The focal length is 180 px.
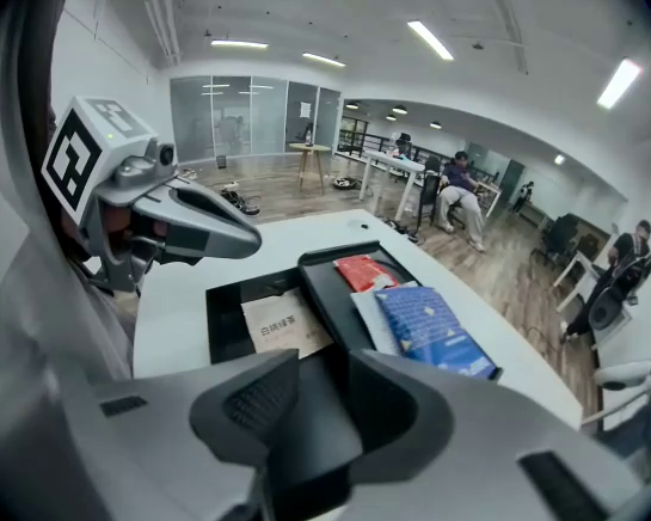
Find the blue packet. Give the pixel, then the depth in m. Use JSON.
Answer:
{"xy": [431, 328], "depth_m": 0.155}

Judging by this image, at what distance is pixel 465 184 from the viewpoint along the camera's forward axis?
2.124 m

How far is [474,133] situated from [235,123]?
5736 millimetres

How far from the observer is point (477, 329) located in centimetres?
25.6

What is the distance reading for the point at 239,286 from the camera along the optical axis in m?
0.216

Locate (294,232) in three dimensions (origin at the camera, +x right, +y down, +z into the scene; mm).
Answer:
(-74, -67, 424)

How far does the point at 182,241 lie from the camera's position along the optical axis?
113 mm

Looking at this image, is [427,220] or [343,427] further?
[427,220]

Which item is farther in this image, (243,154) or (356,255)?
(243,154)

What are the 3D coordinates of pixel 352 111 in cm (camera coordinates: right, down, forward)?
(88.6, -481.0, 480.8)

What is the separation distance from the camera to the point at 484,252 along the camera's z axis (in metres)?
2.020

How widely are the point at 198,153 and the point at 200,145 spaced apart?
21.2 centimetres

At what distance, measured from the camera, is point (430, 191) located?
79.93 inches

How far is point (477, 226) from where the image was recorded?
205.7 cm

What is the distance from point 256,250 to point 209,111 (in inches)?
214.57

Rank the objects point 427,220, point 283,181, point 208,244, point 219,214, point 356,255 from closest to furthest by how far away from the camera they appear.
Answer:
1. point 208,244
2. point 219,214
3. point 356,255
4. point 427,220
5. point 283,181

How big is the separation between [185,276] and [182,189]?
20.4 centimetres

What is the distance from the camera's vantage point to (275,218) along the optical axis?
2.005 meters
